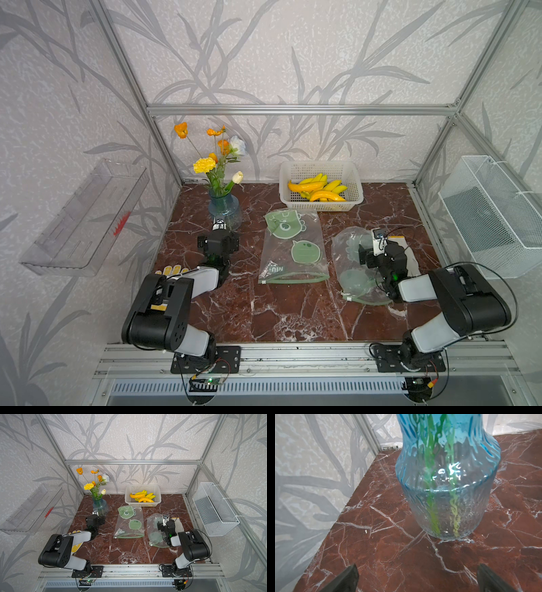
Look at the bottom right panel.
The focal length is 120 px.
If I'm looking through this camera, how far away is the blue vase at column 446, row 489?
(a) 7.4 cm (b) 11.1 cm (c) 5.0 cm (d) 3.3 cm
(b) 11.1 cm

Does pointing the jaws straight at the blue vase at column 446, row 489 require an upward or a downward shift in the gripper camera image?
(a) up (b) down
(a) up

how much do we shift the wrist sideways to center the fingers on the blue vase at column 446, row 489
(a) right by 2.7 cm (b) left by 2.7 cm
(a) right by 2.7 cm

